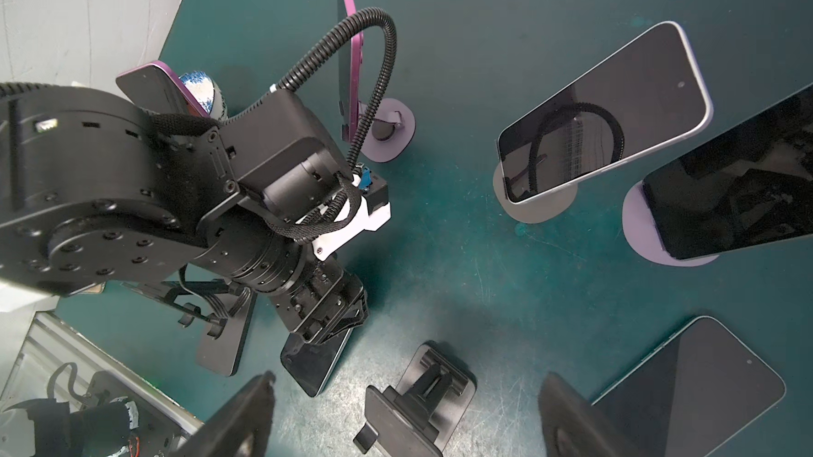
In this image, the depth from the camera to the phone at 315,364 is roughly thirty-eight centimetres.
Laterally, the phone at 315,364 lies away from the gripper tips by eleven centimetres left.
